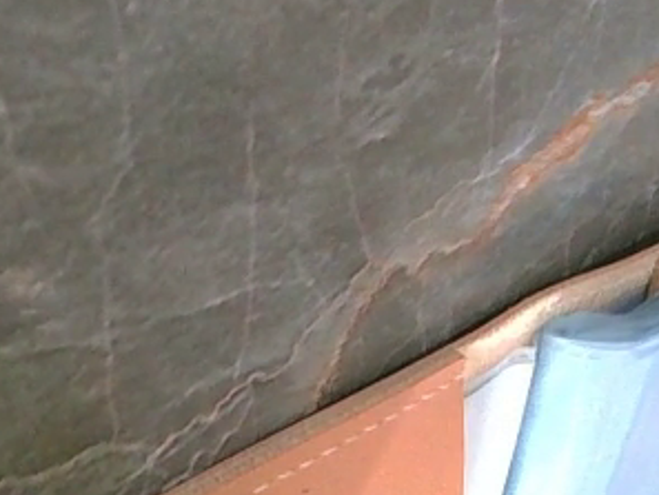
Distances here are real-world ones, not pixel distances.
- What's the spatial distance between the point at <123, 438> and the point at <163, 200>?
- Approx. 20 mm
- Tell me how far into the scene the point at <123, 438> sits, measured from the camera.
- Approx. 69 mm
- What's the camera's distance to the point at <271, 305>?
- Approx. 78 mm
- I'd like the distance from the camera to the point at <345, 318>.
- Approx. 87 mm
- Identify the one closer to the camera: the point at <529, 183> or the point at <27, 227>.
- The point at <27, 227>
